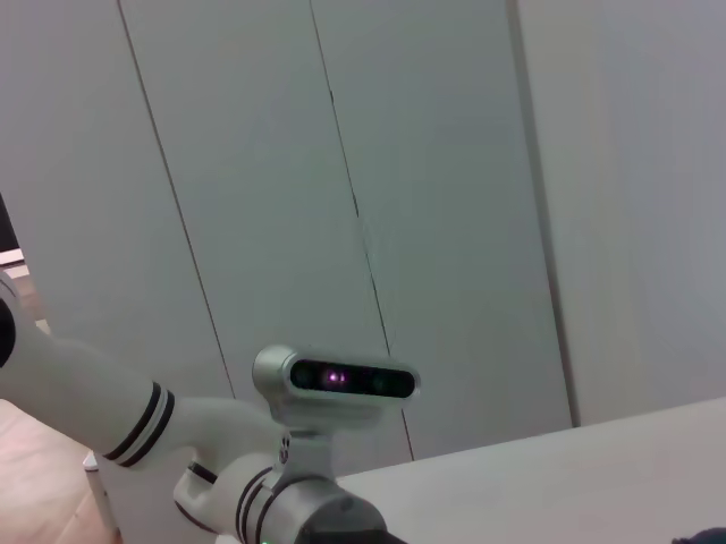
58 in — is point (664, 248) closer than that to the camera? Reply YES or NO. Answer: YES.
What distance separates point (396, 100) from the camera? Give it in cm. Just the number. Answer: 133.8
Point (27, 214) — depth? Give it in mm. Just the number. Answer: 1438
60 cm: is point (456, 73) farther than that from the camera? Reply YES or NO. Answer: YES.
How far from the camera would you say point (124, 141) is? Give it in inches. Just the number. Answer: 54.8
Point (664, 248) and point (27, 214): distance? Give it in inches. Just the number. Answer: 48.3
